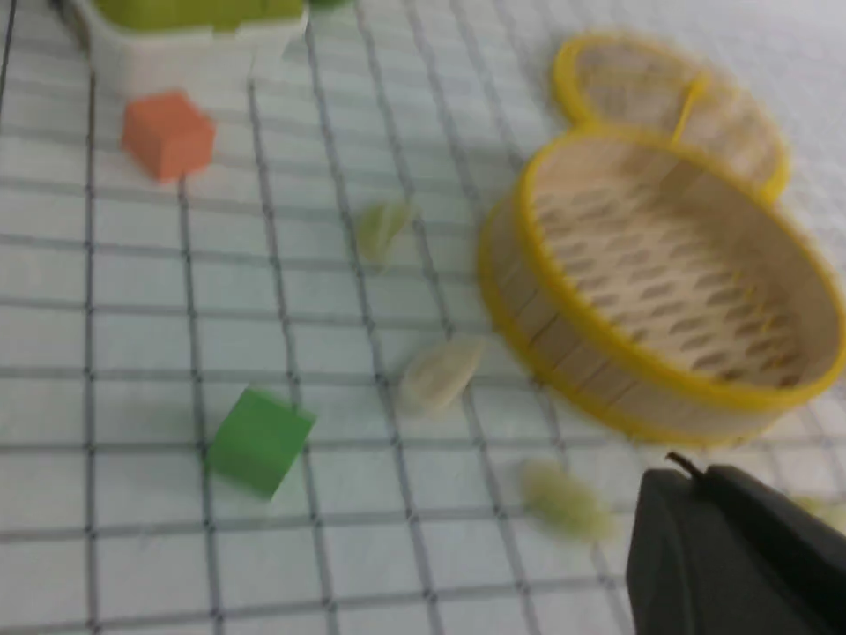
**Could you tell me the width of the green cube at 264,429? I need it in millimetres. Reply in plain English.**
It's about 35 millimeters across.

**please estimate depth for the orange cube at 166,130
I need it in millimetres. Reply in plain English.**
About 429 millimeters from the camera.

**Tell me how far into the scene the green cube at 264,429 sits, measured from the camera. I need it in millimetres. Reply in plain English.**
About 341 millimeters from the camera.

